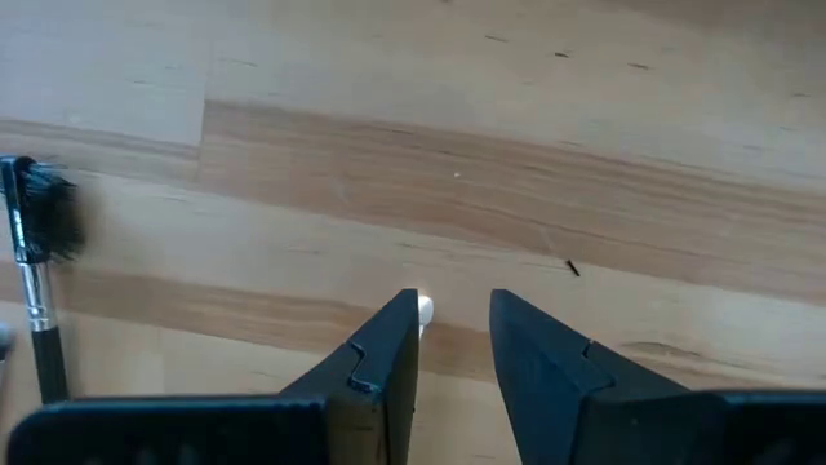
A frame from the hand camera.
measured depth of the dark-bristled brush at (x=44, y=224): 12 cm.
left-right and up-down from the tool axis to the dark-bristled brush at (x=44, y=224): 12 cm to the left / 2 cm up.
